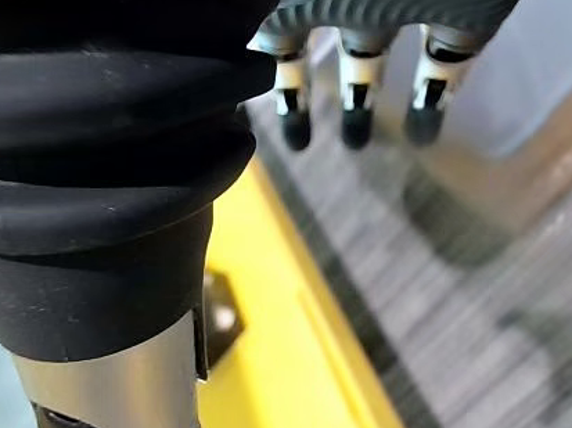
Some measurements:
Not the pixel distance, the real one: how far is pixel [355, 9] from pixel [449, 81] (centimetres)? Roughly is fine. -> A straight line from pixel [355, 9] to pixel [449, 81] would be 6cm long.
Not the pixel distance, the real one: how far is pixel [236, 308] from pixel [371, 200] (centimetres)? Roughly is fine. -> A straight line from pixel [236, 308] to pixel [371, 200] would be 28cm long.
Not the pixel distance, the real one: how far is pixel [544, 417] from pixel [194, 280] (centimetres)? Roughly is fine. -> A straight line from pixel [544, 417] to pixel [194, 280] would be 56cm long.
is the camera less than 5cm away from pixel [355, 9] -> Nope
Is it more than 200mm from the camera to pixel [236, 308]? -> Yep
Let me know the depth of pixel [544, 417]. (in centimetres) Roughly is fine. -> The camera sees pixel [544, 417] at a depth of 49cm.
